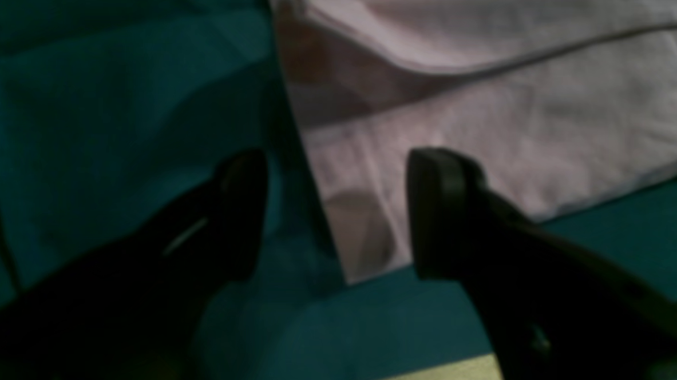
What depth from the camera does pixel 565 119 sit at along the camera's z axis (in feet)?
0.449

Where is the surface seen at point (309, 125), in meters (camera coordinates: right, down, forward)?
(-0.012, -0.027, 0.133)

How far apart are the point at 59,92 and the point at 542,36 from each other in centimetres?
20.5

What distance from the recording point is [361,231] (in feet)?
0.434

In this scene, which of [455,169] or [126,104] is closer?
[455,169]

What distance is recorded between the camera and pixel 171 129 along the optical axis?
0.134 metres

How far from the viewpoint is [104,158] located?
0.132m

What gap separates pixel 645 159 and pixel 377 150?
4.89 inches

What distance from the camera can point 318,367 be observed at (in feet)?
0.480

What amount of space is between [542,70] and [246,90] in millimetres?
129

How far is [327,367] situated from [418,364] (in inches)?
1.73

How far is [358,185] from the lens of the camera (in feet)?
0.436

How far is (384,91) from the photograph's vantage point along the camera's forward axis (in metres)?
0.133

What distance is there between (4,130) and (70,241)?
52mm

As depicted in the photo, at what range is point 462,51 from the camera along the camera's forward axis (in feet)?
0.429

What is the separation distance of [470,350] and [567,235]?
73 mm

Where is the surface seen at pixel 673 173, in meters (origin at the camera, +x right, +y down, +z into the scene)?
(0.159, -0.008, 0.140)

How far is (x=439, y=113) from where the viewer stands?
136mm

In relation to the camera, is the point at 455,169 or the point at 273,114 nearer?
the point at 455,169

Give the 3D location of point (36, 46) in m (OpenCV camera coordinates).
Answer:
(-0.122, -0.059, 0.128)
